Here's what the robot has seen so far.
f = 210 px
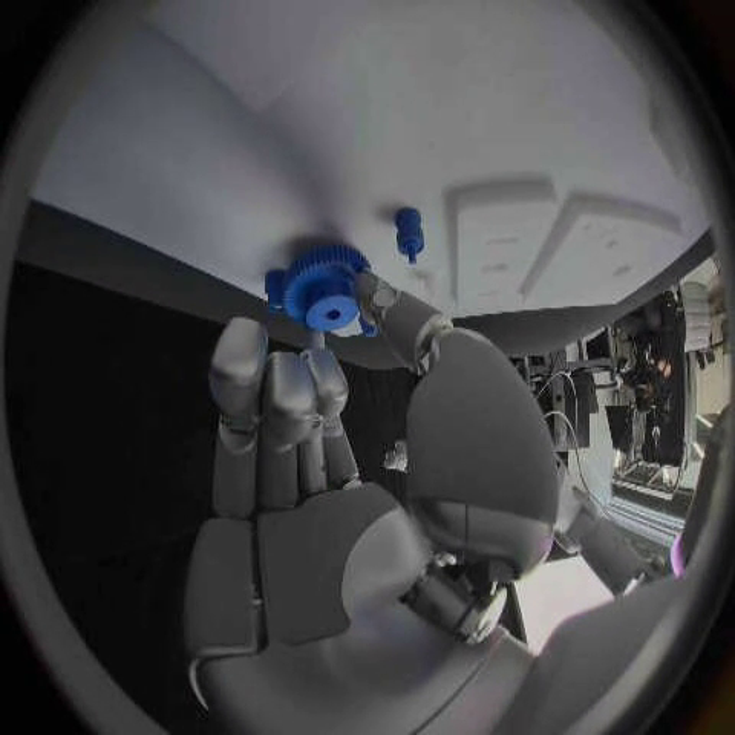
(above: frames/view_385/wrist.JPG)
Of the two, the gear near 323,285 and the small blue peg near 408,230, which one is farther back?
the gear

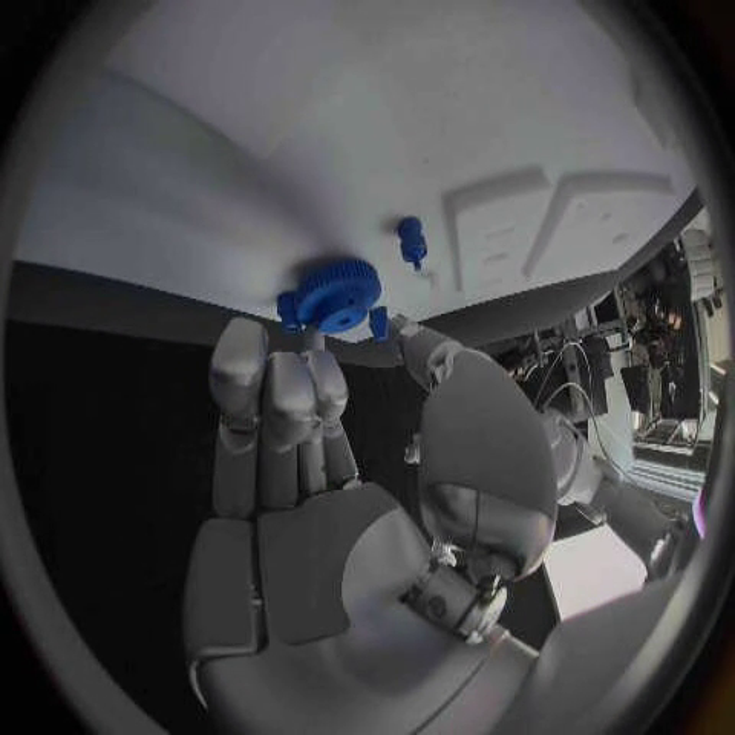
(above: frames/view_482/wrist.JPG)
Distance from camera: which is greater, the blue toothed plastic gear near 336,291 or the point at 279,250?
the blue toothed plastic gear near 336,291

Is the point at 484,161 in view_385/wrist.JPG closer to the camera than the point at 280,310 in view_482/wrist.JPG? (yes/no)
yes

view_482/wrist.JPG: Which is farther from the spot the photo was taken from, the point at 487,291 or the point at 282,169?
the point at 487,291

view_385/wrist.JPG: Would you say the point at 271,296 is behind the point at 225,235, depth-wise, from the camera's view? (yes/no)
yes

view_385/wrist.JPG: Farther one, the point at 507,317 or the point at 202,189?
the point at 507,317

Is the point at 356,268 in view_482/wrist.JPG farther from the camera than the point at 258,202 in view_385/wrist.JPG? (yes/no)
yes

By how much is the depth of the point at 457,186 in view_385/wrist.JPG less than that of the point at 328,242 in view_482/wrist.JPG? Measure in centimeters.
3.1 centimetres

